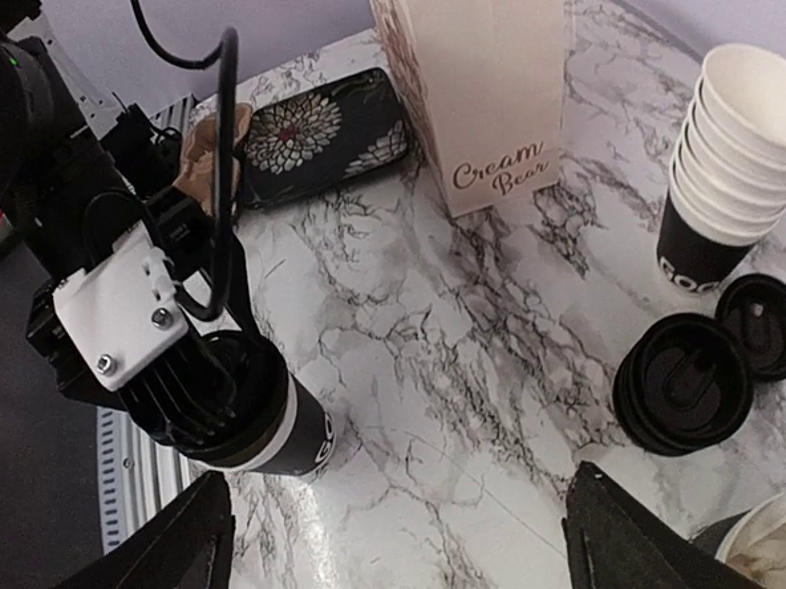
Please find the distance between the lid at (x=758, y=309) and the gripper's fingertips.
I'd put it at 36.4 cm.
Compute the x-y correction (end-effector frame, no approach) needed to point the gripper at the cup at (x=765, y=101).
Correction is 22.6 cm right and 9.0 cm up.
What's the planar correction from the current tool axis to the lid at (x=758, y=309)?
Shift 30.2 cm right and 7.4 cm down.
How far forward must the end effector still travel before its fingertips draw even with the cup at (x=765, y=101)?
About 16.4 cm.
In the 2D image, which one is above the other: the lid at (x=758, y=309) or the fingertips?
The lid at (x=758, y=309) appears above the fingertips in the 2D image.
